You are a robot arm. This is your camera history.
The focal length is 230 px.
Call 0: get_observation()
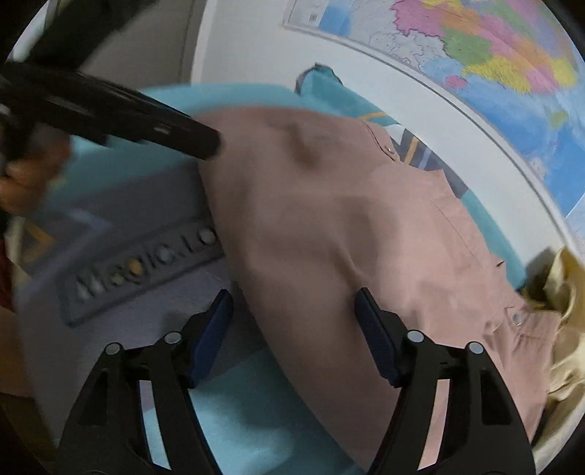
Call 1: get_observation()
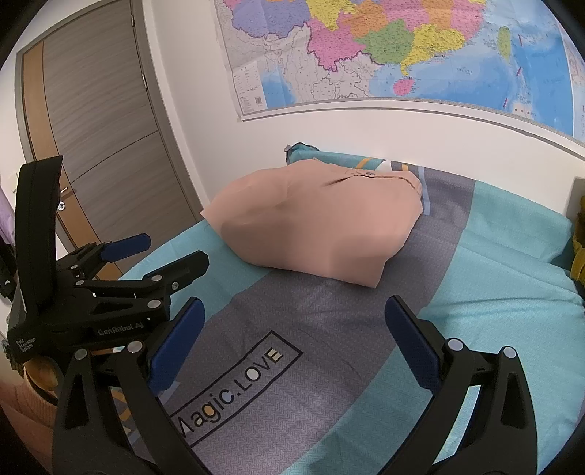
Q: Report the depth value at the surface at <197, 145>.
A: Depth: 988 millimeters.
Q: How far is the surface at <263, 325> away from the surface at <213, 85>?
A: Estimated: 777 millimeters.
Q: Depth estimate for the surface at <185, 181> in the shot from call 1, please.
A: Roughly 1193 millimeters from the viewpoint.
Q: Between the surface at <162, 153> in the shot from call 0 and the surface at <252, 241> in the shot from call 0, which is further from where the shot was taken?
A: The surface at <162, 153> in the shot from call 0 is more distant.
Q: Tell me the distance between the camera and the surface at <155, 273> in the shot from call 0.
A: The surface at <155, 273> in the shot from call 0 sits about 125 millimeters away.
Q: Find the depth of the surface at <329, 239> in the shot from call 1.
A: That's 229 millimeters.
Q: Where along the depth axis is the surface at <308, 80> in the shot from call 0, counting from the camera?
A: Looks like 448 millimeters.
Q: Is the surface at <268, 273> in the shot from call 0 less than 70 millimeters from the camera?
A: No
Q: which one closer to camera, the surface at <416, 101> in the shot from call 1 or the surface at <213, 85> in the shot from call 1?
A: The surface at <416, 101> in the shot from call 1 is closest.
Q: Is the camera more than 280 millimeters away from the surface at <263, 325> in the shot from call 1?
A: No
